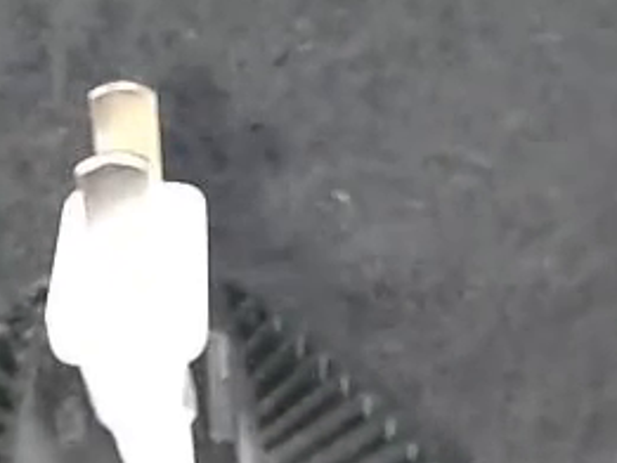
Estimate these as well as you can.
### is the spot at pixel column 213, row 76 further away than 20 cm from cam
no

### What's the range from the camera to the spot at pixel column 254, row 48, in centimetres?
roughly 11.2 cm

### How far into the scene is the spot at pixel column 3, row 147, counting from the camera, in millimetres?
roughly 112 mm

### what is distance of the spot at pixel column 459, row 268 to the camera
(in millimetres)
roughly 128 mm

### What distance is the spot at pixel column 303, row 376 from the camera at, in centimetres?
roughly 10.8 cm

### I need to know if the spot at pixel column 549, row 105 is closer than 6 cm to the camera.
no

